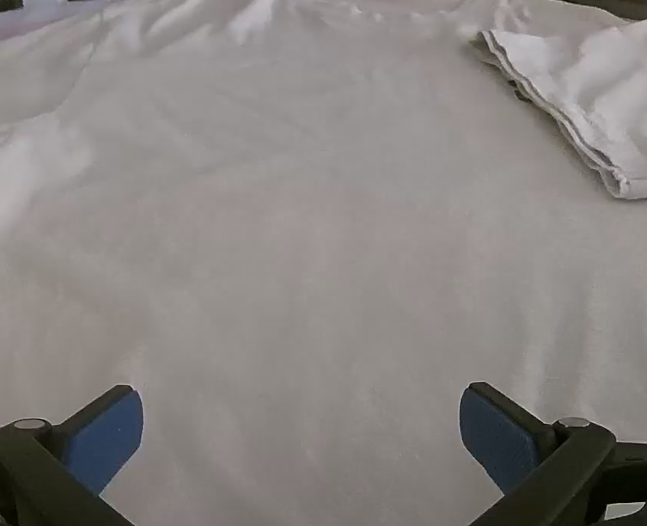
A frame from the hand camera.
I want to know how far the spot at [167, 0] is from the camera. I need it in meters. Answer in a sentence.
From where the picture was taken, the spot at [167, 0] is about 0.419 meters away.
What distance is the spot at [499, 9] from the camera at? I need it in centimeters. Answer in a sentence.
The distance between the lens and the spot at [499, 9] is 42.4 centimeters.
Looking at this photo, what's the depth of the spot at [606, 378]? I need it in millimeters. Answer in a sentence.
Seen from the camera, the spot at [606, 378] lies at a depth of 198 millimeters.
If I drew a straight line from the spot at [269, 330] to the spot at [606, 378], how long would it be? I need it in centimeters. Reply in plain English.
Straight-line distance, the spot at [269, 330] to the spot at [606, 378]: 13.1 centimeters.
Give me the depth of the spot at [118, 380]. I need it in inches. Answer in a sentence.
The distance from the camera to the spot at [118, 380] is 7.6 inches.
